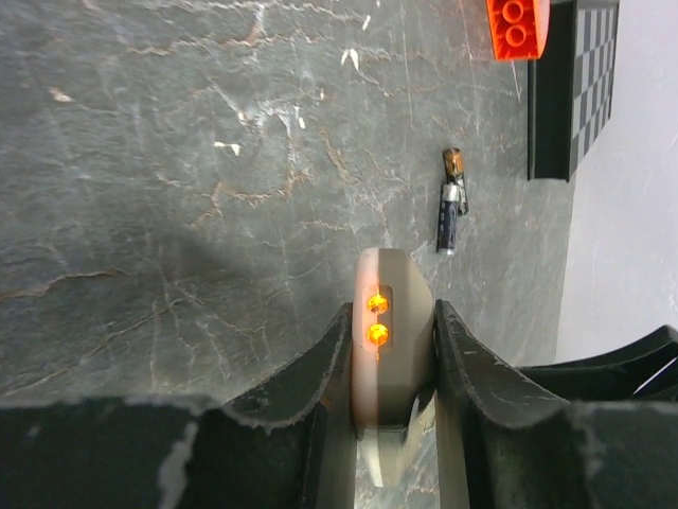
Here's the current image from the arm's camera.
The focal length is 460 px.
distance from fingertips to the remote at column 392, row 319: 1.4 in.
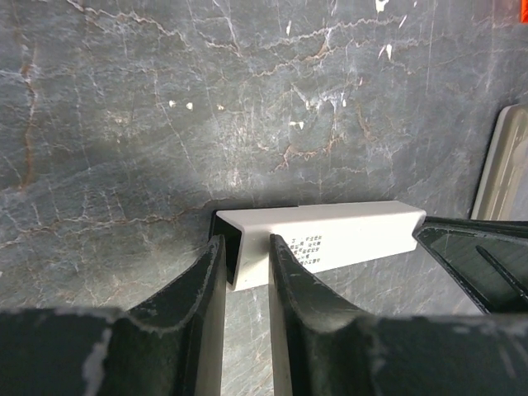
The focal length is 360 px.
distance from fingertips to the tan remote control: 11.2 in.
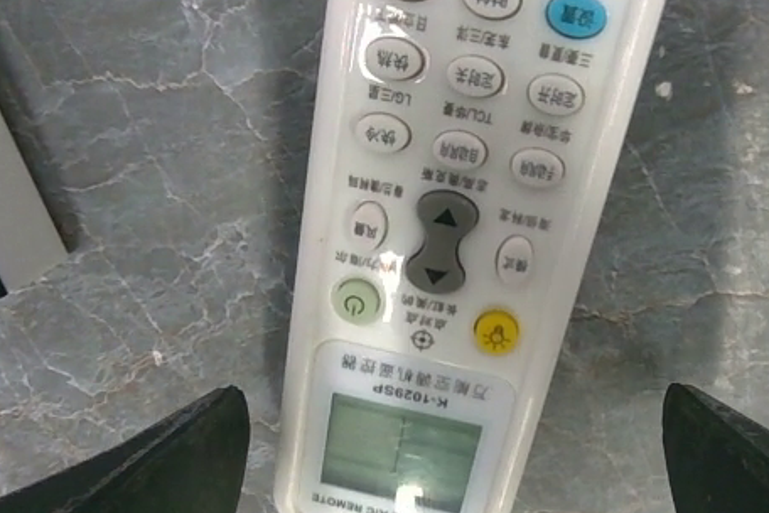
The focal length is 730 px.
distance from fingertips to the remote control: 1.9 in.
